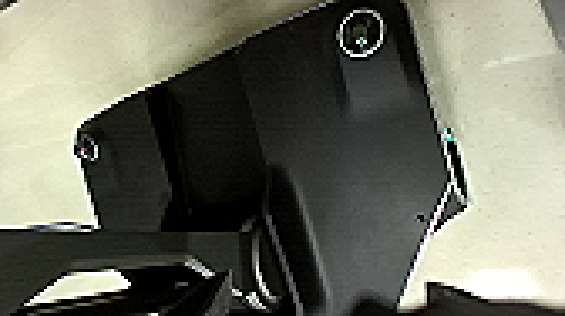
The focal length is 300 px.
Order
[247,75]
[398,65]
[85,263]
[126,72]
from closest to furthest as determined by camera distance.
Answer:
[85,263]
[398,65]
[247,75]
[126,72]

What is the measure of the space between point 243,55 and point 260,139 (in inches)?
4.67

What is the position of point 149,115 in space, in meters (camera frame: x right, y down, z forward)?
(-0.226, -0.072, 0.519)

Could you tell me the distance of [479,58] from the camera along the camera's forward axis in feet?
1.784

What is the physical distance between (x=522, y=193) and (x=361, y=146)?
16.32 inches

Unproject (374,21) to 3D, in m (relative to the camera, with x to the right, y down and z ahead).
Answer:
(0.104, -0.153, 0.339)

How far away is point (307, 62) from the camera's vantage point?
38.7 cm

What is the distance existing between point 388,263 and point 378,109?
19.3 centimetres

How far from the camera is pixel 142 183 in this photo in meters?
0.546

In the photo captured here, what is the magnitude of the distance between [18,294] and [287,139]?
30.3 centimetres

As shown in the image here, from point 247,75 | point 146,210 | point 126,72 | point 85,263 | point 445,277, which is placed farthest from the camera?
point 126,72

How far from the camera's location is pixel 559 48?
50.0 cm

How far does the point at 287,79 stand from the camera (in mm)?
401

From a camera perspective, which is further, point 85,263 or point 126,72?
point 126,72

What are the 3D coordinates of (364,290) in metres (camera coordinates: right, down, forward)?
(0.108, 0.173, 0.395)

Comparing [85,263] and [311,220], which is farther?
[311,220]

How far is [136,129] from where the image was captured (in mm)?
537

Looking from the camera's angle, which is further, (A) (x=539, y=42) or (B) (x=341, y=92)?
(A) (x=539, y=42)

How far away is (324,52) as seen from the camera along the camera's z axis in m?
0.375

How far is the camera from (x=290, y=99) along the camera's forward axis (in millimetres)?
403

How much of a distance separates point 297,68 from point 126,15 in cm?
66.2

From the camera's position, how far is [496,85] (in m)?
0.545

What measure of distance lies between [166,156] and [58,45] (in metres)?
0.728
